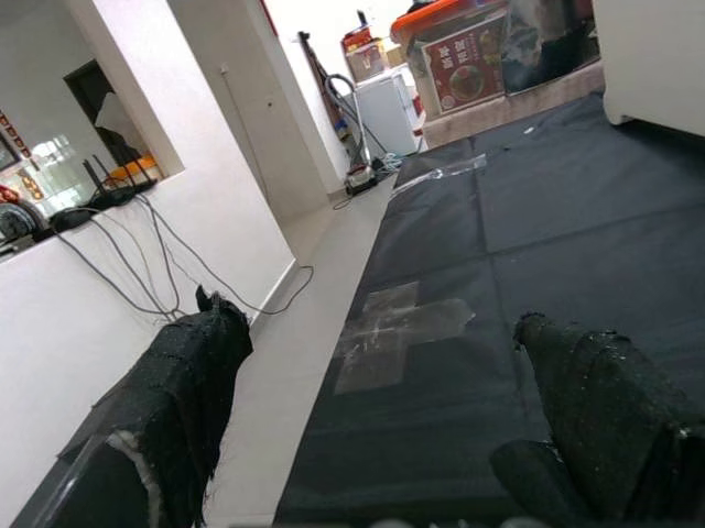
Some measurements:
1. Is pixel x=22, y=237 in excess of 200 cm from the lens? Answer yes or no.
no
